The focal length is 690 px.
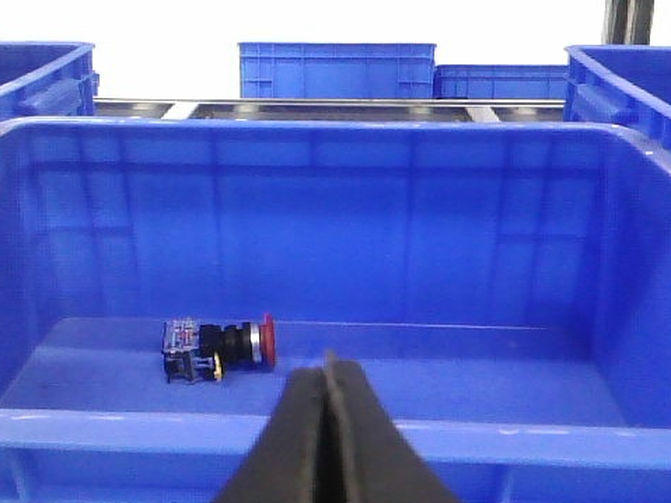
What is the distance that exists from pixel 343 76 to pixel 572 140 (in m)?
1.116

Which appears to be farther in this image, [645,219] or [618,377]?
[618,377]

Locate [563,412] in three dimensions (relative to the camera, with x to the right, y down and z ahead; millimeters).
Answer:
(145, 103, 452)

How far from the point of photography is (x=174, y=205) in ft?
1.627

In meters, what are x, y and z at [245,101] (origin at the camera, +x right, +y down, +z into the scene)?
(-0.153, -0.256, 1.166)

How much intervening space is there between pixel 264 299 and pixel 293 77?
1091 millimetres

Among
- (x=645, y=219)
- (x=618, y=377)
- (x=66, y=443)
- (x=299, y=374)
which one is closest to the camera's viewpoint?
(x=299, y=374)

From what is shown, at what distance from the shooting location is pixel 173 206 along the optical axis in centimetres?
49.7

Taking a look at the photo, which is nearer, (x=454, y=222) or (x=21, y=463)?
(x=21, y=463)

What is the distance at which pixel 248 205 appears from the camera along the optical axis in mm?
495

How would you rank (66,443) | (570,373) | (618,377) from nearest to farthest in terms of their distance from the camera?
(66,443)
(618,377)
(570,373)

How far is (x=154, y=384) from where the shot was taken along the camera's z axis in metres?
0.476

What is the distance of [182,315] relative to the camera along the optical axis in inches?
21.22

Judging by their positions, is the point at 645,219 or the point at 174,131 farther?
the point at 174,131

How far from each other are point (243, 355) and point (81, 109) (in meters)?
0.399

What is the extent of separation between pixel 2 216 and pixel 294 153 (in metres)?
0.199

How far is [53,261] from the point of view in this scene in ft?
1.686

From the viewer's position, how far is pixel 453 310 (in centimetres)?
53.1

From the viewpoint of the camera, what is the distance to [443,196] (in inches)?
19.35

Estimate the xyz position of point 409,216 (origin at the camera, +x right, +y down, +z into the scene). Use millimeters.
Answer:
(53, -25, 498)

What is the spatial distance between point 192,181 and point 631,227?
11.51 inches

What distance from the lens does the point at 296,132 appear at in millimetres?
472

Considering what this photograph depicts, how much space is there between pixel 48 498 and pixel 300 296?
33.2cm
